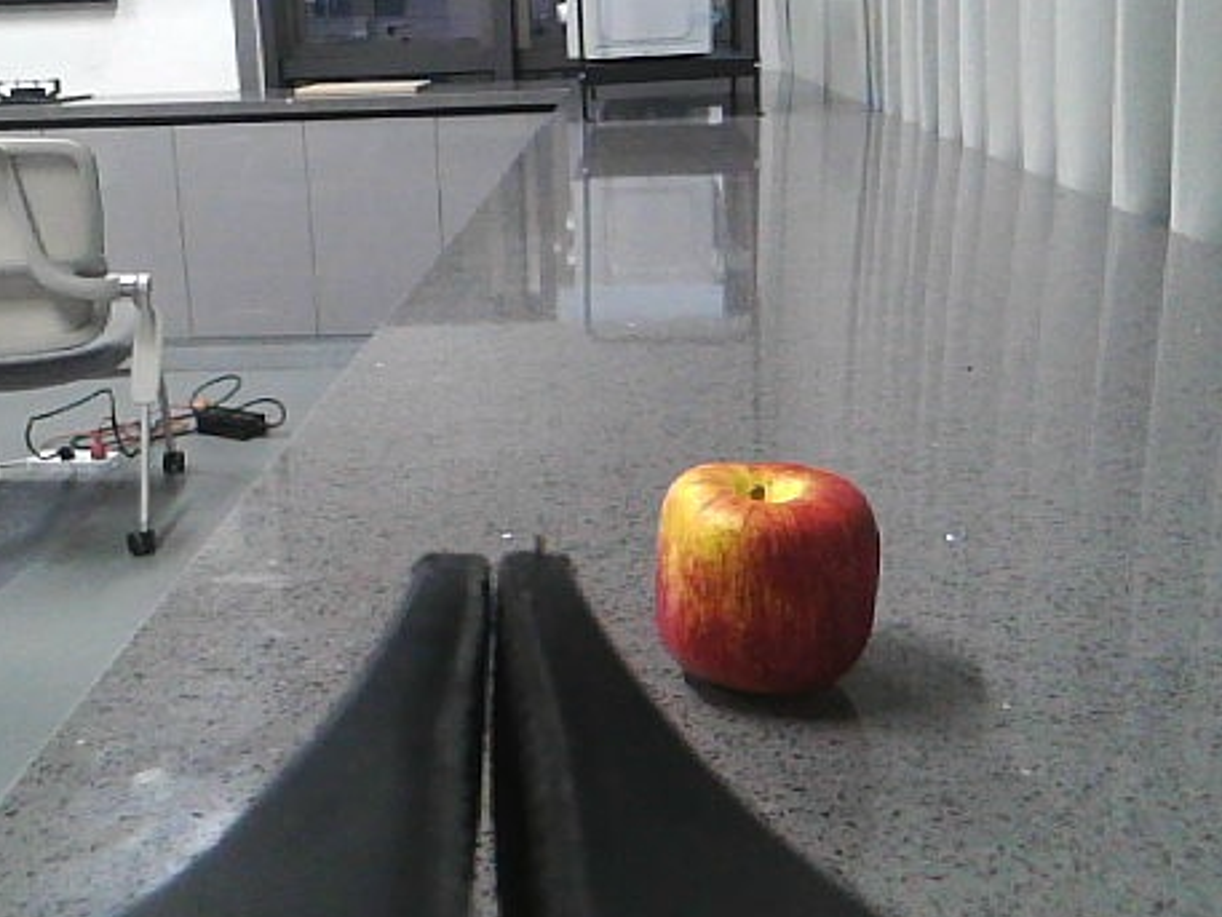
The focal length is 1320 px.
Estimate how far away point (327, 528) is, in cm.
57.1
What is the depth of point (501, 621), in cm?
10.8
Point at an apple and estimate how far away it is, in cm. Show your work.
Position in the image: (768, 546)
Endpoints: (767, 463), (767, 693)
Size in pixels = 693 - 463 = 230 px
Actual size ~ 7.3 cm
Depth = focal length * actual size / size in pixels = 1320 * 7.3 / 230 = 41.9 cm
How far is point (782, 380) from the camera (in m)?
0.767
